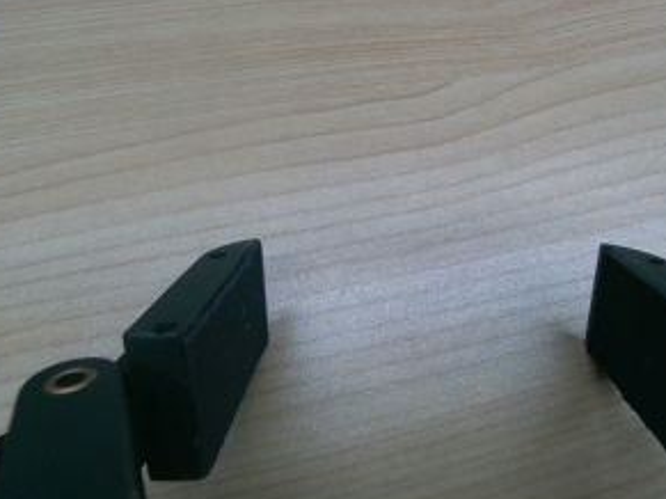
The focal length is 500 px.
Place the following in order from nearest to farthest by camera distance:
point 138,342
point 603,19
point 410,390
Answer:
point 138,342 → point 410,390 → point 603,19

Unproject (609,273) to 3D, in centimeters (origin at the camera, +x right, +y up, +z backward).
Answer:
(4.7, -0.4, -8.0)

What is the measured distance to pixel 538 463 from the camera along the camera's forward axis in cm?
9.6

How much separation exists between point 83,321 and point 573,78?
0.484 feet

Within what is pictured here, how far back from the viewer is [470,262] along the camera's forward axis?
0.386 ft

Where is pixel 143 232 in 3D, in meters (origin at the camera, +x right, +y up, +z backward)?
(-0.047, 0.004, -0.128)

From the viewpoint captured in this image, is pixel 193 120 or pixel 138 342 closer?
pixel 138 342

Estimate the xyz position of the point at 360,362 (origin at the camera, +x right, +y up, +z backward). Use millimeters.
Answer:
(6, -25, -109)

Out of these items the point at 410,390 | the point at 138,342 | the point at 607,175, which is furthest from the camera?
the point at 607,175

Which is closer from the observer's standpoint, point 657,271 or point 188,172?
point 657,271

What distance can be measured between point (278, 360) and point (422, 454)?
0.036m

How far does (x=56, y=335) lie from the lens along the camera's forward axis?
0.117 metres

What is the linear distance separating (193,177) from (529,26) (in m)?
0.115

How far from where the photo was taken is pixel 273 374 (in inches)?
4.30

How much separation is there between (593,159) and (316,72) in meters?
0.084

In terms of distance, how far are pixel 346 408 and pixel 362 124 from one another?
77 mm

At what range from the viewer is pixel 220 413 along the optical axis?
77 mm

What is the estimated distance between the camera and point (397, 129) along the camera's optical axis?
138mm

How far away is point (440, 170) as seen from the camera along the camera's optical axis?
0.429ft

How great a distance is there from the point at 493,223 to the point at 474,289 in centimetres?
1.9

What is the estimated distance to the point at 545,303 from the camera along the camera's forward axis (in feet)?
0.366

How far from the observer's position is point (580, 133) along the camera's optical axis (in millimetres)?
133
